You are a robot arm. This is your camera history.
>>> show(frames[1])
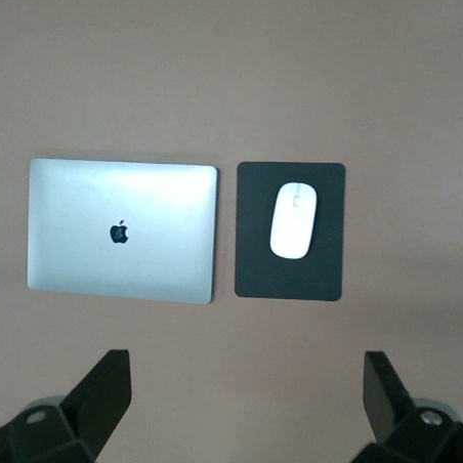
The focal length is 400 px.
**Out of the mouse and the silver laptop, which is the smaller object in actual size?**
The mouse.

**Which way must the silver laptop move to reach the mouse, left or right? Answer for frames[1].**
Right.

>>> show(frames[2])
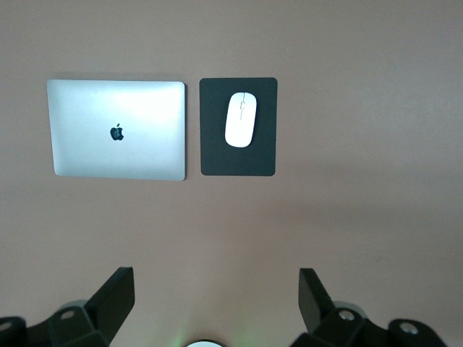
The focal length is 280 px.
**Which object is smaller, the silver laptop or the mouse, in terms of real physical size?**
The mouse.

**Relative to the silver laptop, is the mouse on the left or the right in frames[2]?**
Right.

